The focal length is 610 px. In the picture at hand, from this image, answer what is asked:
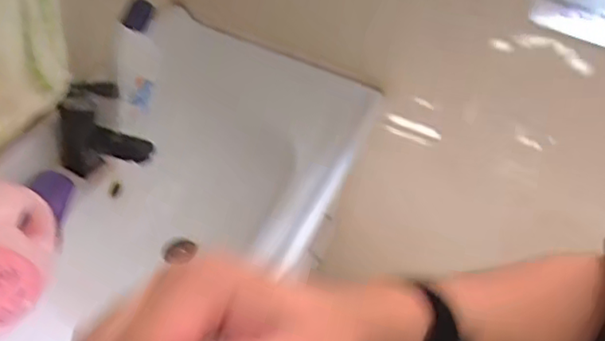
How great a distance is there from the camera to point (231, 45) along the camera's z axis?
4.303ft

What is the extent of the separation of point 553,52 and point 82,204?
51.28 inches

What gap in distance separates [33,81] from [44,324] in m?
0.343

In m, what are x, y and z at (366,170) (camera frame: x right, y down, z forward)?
(0.153, 0.001, 1.459)

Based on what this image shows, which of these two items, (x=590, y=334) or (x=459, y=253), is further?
(x=459, y=253)

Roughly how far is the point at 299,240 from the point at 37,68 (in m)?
0.869

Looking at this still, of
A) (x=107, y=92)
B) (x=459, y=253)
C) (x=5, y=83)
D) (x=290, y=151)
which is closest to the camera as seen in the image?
(x=5, y=83)

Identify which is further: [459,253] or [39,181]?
[459,253]

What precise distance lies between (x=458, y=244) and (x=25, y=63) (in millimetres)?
1235

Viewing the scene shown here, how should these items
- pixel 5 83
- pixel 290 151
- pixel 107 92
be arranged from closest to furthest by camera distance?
pixel 5 83
pixel 107 92
pixel 290 151

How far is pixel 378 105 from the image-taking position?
1353 millimetres

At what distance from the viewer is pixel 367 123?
4.657 feet

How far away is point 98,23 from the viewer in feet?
3.498

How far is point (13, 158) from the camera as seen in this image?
982 millimetres

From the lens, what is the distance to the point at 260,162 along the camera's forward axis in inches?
54.86

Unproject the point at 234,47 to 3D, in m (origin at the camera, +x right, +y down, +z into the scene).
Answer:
(-0.146, -0.264, 1.308)

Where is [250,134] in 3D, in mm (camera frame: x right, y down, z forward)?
(-114, -79, 1329)

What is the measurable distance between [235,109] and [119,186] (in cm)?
32.5

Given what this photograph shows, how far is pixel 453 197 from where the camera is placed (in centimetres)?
166.2

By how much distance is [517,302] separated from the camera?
363 mm

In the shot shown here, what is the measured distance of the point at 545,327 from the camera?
357 millimetres

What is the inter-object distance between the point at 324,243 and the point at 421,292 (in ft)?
3.659
